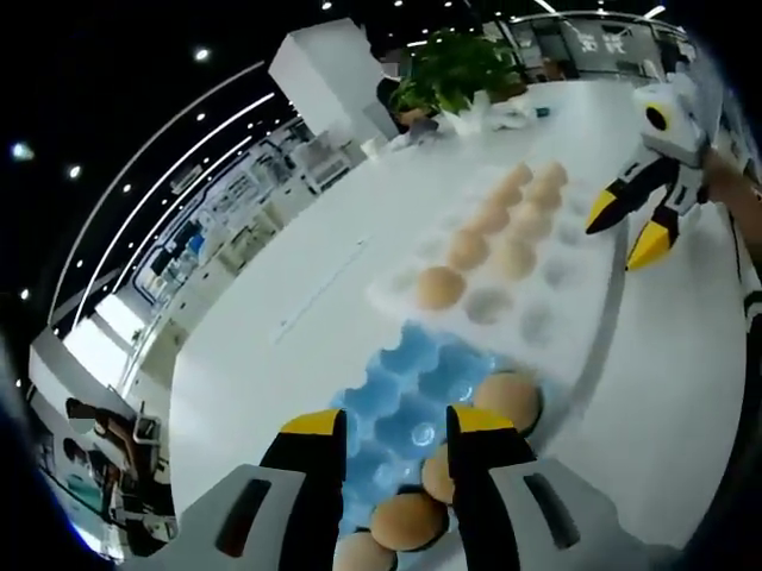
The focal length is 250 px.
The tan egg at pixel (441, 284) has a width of 4.2 centimetres.
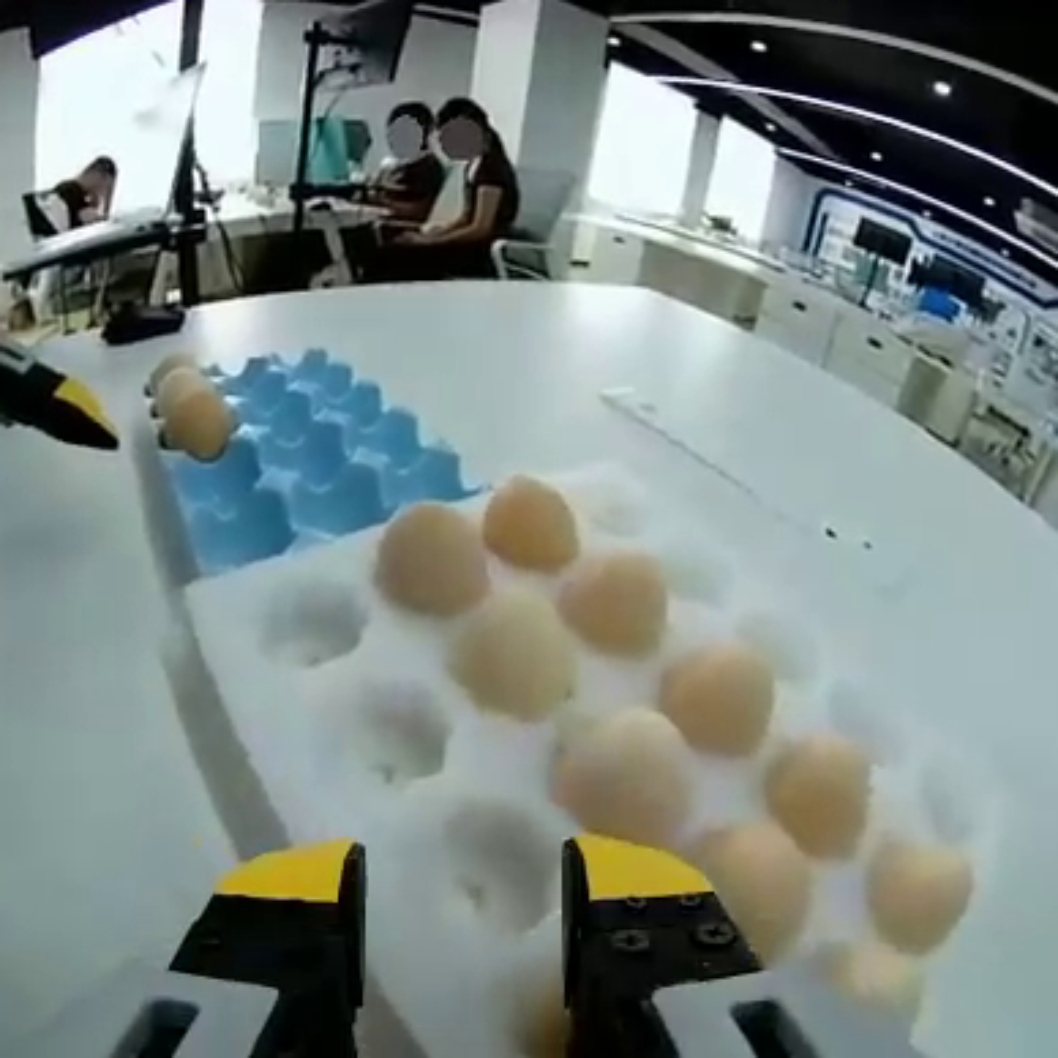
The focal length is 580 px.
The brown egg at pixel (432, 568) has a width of 4.0 centimetres.
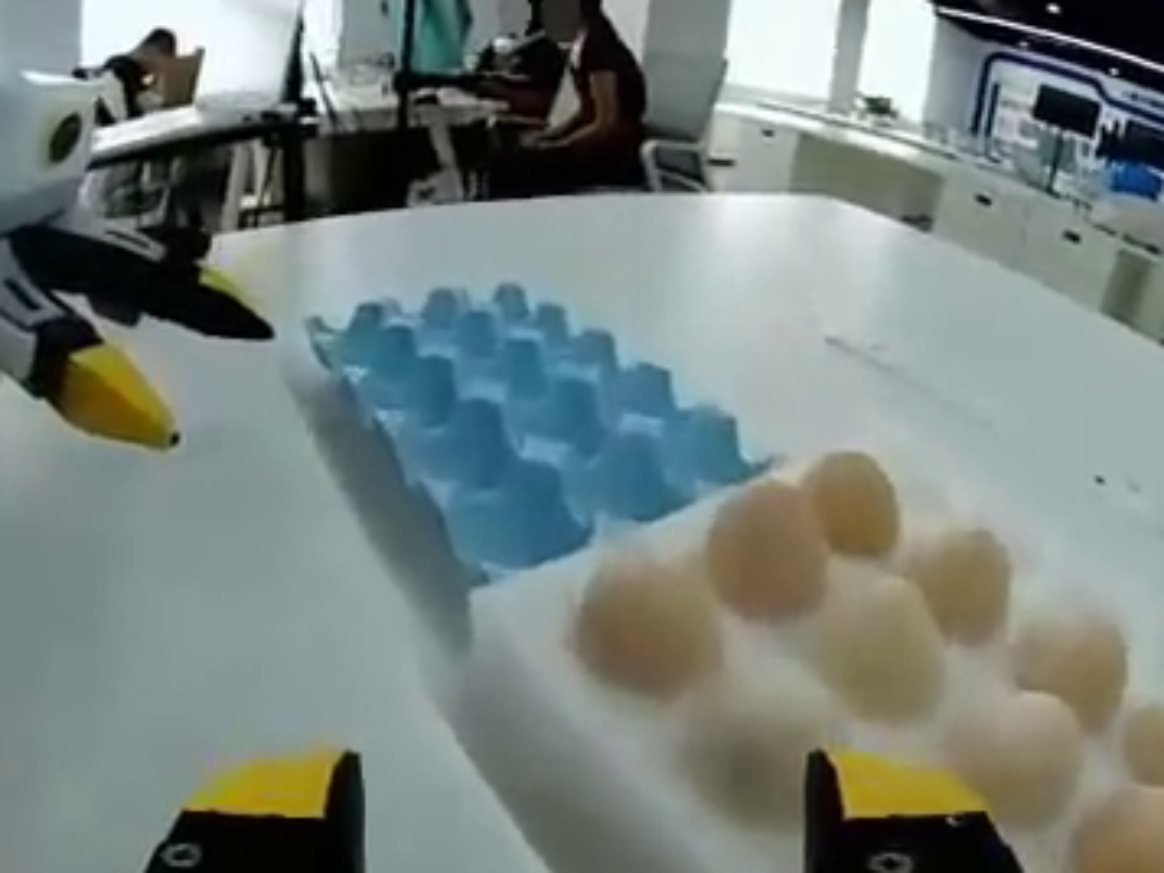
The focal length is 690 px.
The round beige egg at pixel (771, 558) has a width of 3.8 centimetres.
